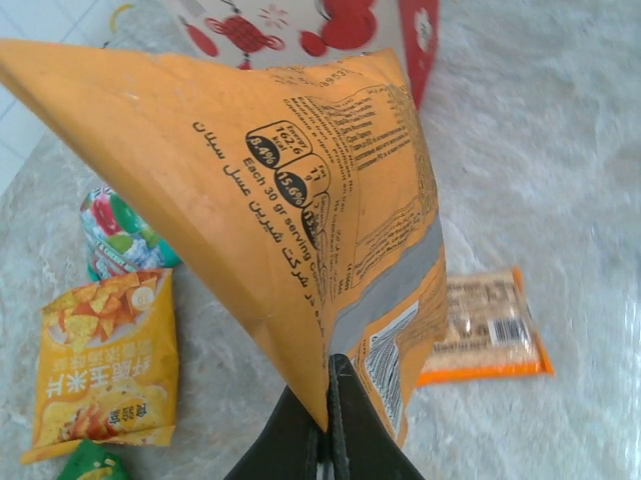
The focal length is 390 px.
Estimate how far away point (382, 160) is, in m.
0.092
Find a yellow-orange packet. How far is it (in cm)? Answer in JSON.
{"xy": [107, 372], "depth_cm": 32.3}
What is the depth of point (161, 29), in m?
0.568
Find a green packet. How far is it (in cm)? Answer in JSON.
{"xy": [90, 462], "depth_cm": 28.8}
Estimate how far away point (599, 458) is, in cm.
23.3
